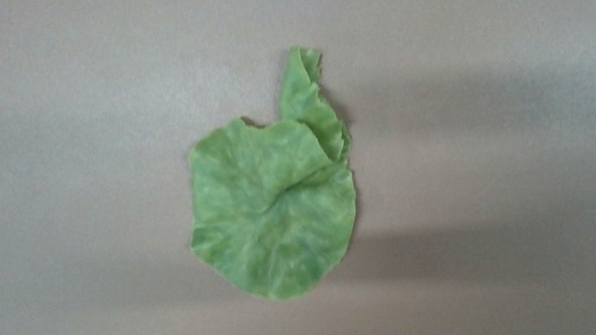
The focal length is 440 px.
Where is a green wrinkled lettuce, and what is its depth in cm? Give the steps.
Position in the image: (274, 189)
Edge pixels: (193, 175), (350, 171)
Apparent span = sqrt((350 - 193)**2 + (175 - 171)**2) = 157 px
Physical span ~ 9.6 cm
Depth = focal length * physical span / apparent span = 440 * 9.6 / 157 = 26.9 cm
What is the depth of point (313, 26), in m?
0.250
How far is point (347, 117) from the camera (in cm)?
26.3
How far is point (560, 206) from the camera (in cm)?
27.4
